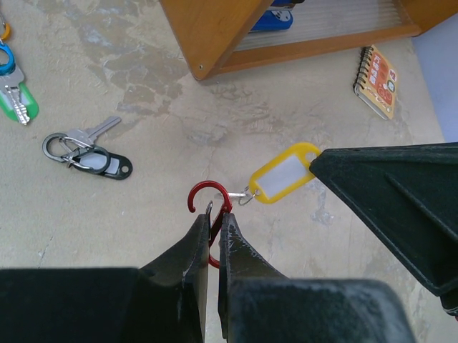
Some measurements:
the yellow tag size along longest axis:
4.5 cm
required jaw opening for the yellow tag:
2.1 cm
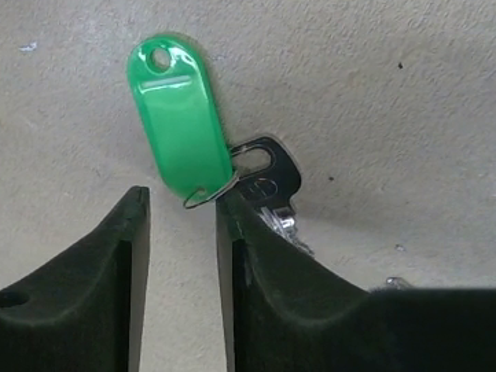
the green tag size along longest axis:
4.7 cm
